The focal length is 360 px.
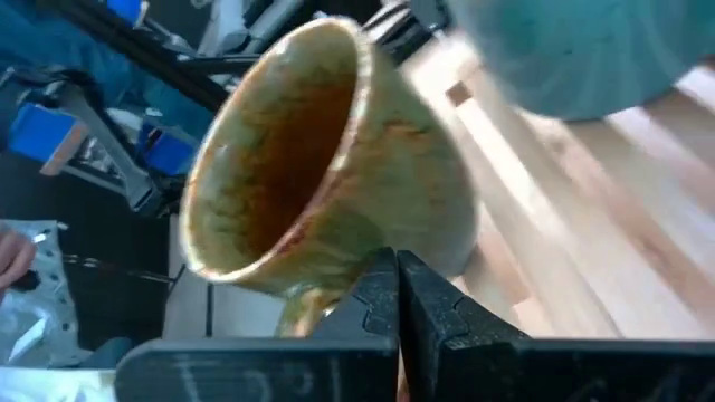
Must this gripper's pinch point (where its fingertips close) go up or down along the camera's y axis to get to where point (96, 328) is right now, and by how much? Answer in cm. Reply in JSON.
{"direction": "down", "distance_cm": 65.3}

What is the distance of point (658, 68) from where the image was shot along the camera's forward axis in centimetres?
14.4

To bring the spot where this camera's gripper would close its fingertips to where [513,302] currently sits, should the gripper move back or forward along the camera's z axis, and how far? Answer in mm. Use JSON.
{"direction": "forward", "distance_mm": 62}

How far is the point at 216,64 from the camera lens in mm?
528

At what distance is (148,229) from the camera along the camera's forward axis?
242.7 cm

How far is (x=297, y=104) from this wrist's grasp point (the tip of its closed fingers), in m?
0.090

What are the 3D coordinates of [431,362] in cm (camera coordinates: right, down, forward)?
(1.3, 3.0, 6.7)

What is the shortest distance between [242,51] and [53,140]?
1.657 meters

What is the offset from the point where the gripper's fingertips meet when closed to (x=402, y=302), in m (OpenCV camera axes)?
(-0.001, 0.005, -0.022)

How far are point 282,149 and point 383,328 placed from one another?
0.125 meters

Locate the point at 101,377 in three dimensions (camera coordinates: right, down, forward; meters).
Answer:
(-0.519, 0.349, 0.714)

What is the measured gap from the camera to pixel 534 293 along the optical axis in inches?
6.56

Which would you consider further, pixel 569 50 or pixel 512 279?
pixel 512 279

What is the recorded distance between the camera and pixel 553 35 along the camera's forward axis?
0.428 feet

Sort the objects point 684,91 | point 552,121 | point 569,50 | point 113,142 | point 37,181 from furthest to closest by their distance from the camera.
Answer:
point 37,181, point 113,142, point 552,121, point 684,91, point 569,50

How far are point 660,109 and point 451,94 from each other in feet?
0.397

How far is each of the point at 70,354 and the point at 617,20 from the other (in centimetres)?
225.1

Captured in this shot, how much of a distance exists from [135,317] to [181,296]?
0.295m

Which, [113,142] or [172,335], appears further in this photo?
[172,335]

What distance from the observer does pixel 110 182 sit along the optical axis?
2.099 m

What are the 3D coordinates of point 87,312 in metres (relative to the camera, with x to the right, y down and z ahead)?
(-1.468, 0.585, 1.919)

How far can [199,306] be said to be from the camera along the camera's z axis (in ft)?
7.039

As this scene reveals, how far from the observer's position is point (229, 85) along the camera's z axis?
21.97 inches

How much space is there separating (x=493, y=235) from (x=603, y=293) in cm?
5.6

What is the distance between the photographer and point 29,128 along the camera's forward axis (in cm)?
181.3

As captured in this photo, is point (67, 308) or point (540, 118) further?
point (67, 308)

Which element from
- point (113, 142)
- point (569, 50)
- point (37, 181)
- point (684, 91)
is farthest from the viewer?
point (37, 181)
